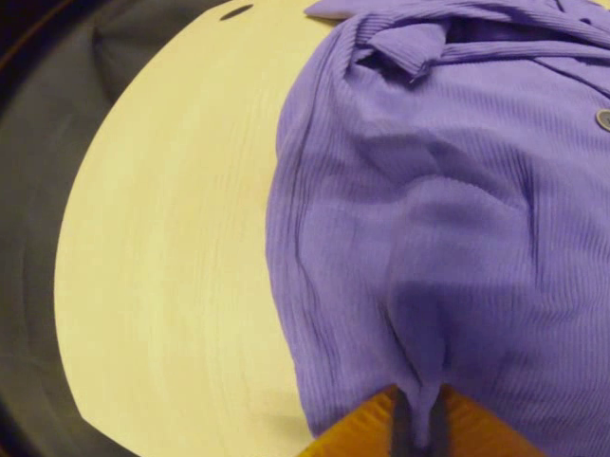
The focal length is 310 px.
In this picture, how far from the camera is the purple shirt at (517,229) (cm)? 11.2
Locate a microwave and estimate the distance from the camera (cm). no microwave in view
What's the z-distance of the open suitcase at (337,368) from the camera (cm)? not in the image
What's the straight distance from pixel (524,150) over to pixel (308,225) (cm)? 11.7
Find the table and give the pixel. (165,277)
